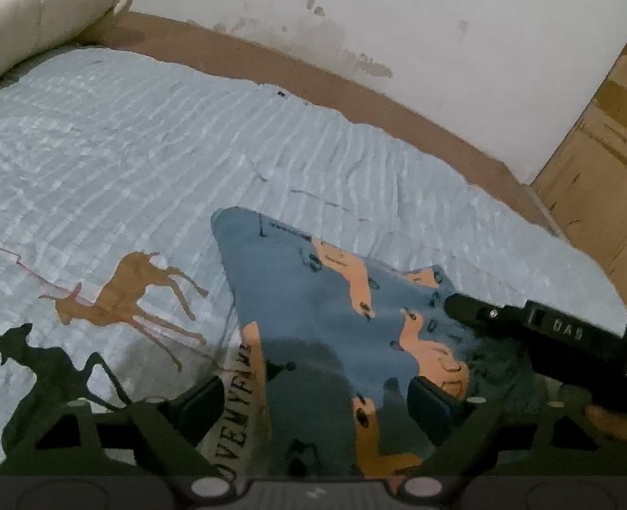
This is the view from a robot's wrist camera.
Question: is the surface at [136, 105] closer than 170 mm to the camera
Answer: No

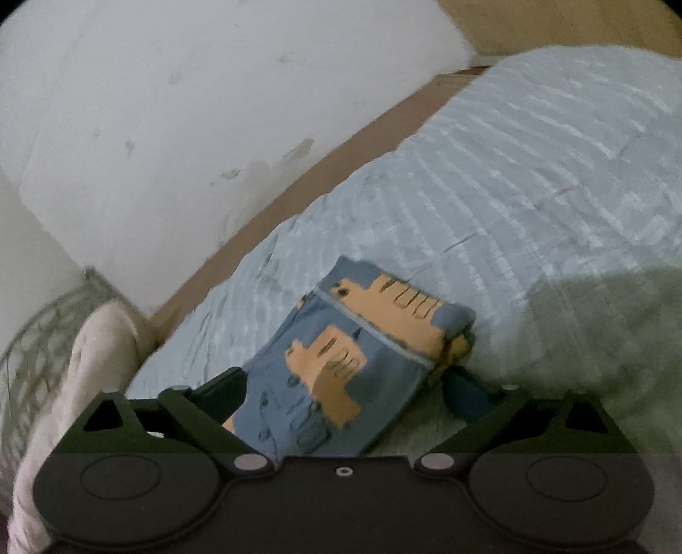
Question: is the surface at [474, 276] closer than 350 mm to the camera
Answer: Yes

